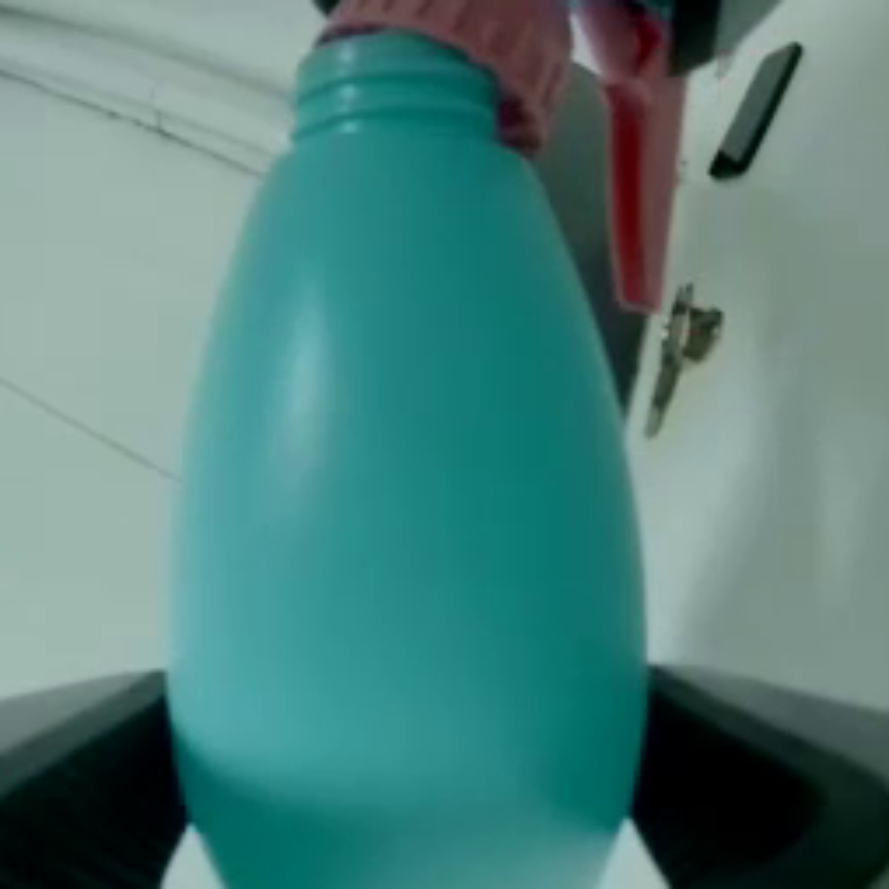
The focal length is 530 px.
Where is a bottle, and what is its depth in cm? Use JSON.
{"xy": [407, 596], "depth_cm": 6.1}
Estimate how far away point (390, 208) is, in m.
0.068
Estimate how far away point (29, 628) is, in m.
0.514
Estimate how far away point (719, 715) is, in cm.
6.6
